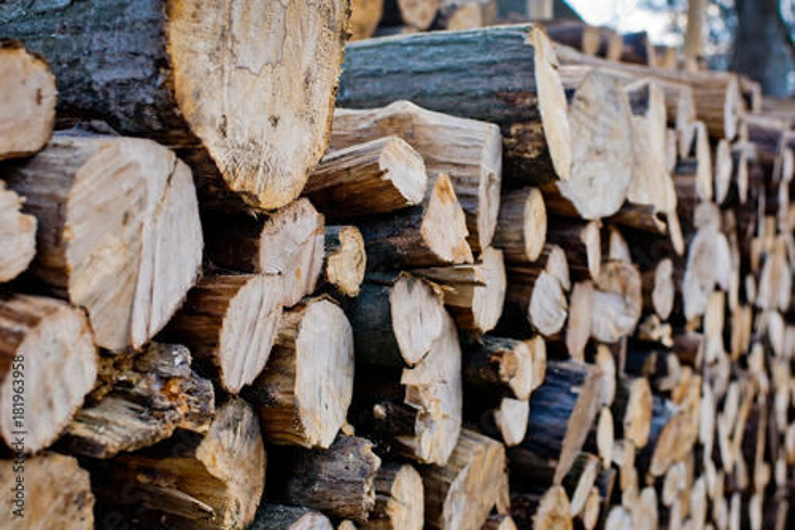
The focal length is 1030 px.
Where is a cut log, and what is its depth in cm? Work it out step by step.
Position in the image: (490, 97)
Edges: (349, 46), (568, 121)
Span in pixels = sqrt((568 - 349)**2 + (121 - 46)**2) = 231 px
True span ~ 30.8 cm
Depth = focal length * true span / span in pixels = 1030 * 30.8 / 231 = 137.3 cm
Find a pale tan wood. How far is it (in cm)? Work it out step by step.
Position in the image: (439, 155)
Edges: (339, 109), (498, 193)
Span in pixels = sqrt((498 - 339)**2 + (193 - 109)**2) = 180 px
True span ~ 22.4 cm
Depth = focal length * true span / span in pixels = 1030 * 22.4 / 180 = 128.2 cm
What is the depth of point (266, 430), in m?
1.111
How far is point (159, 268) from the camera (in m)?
0.964
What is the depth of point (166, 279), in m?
0.973
